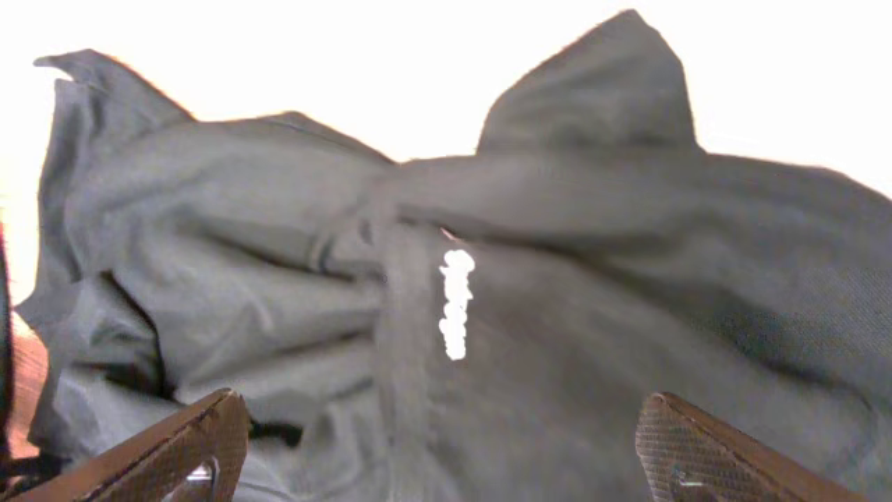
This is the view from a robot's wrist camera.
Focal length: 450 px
Along where the gripper points, the separation between its tips and the white logo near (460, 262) is 0.14m.
